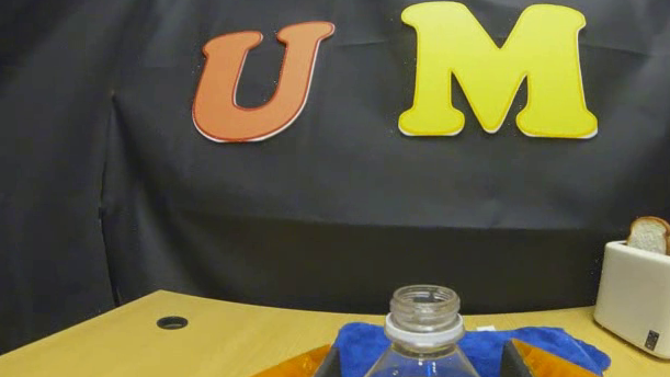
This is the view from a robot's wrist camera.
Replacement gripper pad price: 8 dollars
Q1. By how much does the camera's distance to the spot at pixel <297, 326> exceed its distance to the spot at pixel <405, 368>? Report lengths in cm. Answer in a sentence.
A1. The depth of the spot at pixel <297, 326> minus the depth of the spot at pixel <405, 368> comes out to 38.9 cm.

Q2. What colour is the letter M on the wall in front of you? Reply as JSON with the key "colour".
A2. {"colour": "yellow"}

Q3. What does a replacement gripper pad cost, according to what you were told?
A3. 8 dollars

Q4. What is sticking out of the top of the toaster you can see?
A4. a slice of bread

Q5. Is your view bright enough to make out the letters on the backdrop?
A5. Yes, the lighting is good enough to see both letters clearly.

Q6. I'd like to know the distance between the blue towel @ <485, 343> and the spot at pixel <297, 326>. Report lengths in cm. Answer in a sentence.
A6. The vector from the blue towel @ <485, 343> to the spot at pixel <297, 326> has a length of 28.1 cm.

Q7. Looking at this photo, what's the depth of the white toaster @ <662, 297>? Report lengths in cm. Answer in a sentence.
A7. The white toaster @ <662, 297> lies at roughly 25.4 cm from the camera.

